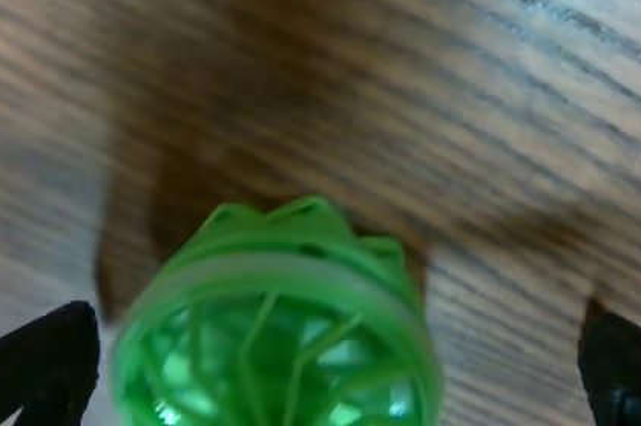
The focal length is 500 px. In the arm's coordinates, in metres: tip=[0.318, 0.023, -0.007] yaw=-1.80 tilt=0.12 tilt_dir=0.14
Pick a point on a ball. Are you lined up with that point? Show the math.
Ball: at (276, 319)
Spot straight below the gripper: (337, 328)
Gap right in the picture ≈ -0.007 m
Gap up in the picture ≈ 0.018 m
Picture right, in the arm's axes = (cos(yaw), sin(yaw)) = (cos(-1.80), sin(-1.80)) = (-0.227, -0.974)
Picture up, in the arm's axes = (-sin(yaw), cos(yaw)) = (0.974, -0.227)
Move = gap right × picture right + gap up × picture up = -0.007 × (-0.227, -0.974) + 0.018 × (0.974, -0.227) = (0.019, 0.003) m
Target = tip + move = (0.318, 0.023) + (0.019, 0.003) = (0.337, 0.026) m
Distance to move = √(0.019² + 0.003²) = 0.019 m
Lined up (within 0.02 m)? 0.019 < 0.02, so yes
